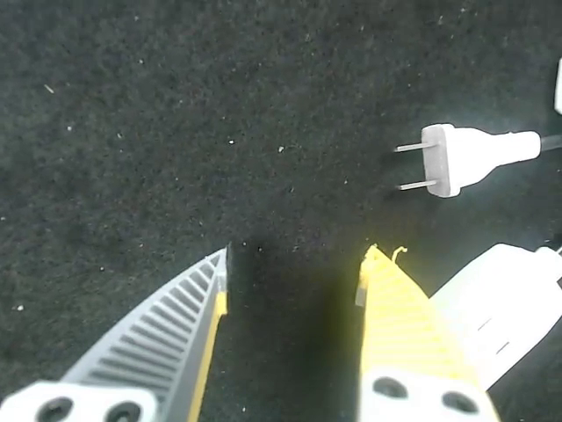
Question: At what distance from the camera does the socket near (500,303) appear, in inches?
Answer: Approximately 5.3 inches.

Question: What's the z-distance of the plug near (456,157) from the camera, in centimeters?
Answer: Somewhere near 13.0 centimeters.

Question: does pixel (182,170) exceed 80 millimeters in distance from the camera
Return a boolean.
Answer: True

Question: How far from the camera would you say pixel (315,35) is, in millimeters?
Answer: Maybe 132 millimeters.

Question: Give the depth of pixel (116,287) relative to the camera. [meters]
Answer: Pixel (116,287) sits about 0.135 meters away.

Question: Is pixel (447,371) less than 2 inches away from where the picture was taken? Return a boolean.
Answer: False

